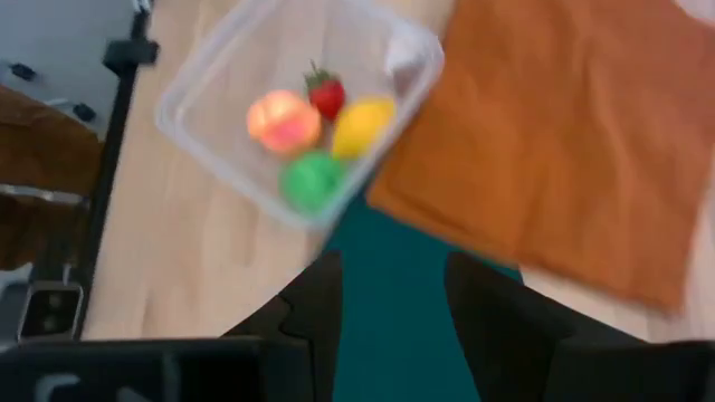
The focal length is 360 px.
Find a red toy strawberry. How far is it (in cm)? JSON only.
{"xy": [326, 91], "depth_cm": 29.7}
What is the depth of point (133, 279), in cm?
31.5
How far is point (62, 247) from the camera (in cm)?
31.8
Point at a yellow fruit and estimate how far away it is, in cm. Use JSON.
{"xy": [365, 116], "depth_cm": 27.6}
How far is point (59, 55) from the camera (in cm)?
149.5
